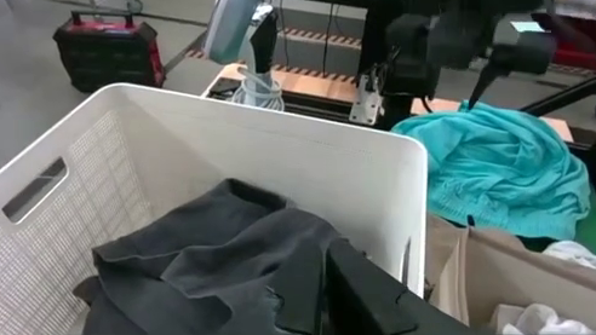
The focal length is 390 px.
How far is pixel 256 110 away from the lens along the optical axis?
0.430 metres

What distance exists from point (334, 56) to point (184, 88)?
1147 millimetres

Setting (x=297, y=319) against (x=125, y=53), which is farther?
(x=125, y=53)

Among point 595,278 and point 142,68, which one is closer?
point 595,278

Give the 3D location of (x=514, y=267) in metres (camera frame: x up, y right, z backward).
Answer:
(-0.083, 0.178, -0.321)

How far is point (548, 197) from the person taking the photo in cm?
61.4

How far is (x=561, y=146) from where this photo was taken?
0.652 meters

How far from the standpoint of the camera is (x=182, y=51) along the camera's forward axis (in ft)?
9.328

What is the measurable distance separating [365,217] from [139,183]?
304 mm

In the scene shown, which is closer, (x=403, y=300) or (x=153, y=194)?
(x=403, y=300)

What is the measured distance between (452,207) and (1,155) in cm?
218.9

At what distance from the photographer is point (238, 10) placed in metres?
0.560

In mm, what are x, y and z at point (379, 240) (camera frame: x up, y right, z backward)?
(-85, 95, -457)

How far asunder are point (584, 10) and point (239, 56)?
7.811 feet

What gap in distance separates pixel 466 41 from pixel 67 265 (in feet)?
1.601

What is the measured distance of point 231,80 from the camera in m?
0.856

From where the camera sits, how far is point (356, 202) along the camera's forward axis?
464 mm

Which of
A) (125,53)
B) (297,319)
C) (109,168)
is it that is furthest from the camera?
(125,53)

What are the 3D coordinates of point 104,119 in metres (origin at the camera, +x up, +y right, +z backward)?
(0.056, -0.225, -0.453)

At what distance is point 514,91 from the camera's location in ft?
8.655

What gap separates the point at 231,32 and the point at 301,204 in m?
0.276

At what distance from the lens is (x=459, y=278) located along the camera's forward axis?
303 millimetres

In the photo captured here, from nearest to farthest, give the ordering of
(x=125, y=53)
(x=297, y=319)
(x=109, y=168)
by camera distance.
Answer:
(x=297, y=319)
(x=109, y=168)
(x=125, y=53)
